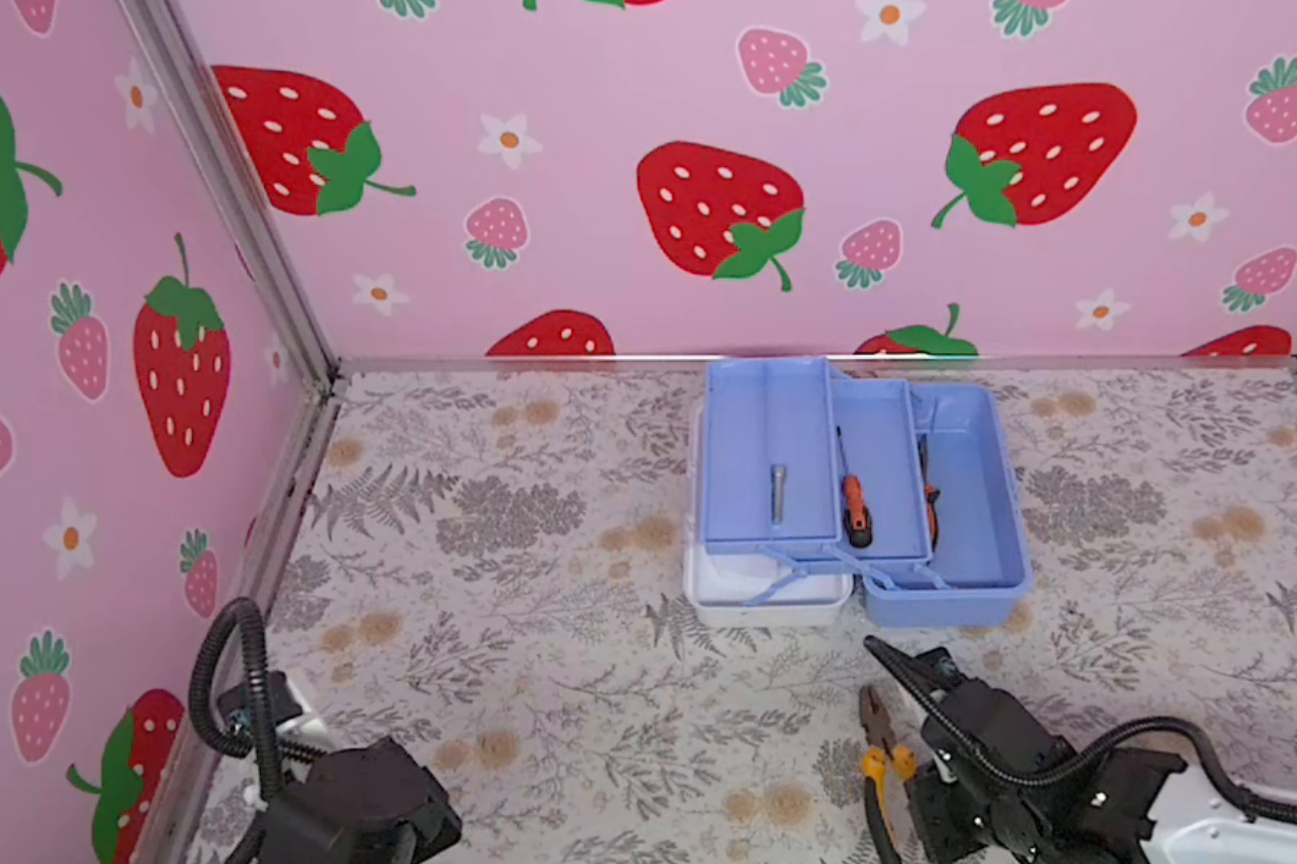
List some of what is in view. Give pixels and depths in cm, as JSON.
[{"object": "orange screwdriver long", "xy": [856, 505], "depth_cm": 99.9}, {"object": "orange handled pliers", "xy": [934, 495], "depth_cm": 110.8}]
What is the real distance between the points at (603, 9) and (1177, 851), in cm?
81.3
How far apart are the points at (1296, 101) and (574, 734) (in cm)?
91.6
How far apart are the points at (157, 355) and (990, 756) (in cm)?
81.1
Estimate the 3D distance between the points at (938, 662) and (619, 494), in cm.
45.5
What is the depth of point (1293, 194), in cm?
110.7
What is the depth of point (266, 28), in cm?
96.1
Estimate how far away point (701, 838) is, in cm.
89.0
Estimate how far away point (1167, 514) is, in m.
1.111
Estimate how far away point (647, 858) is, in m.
0.877
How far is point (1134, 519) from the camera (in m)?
1.105
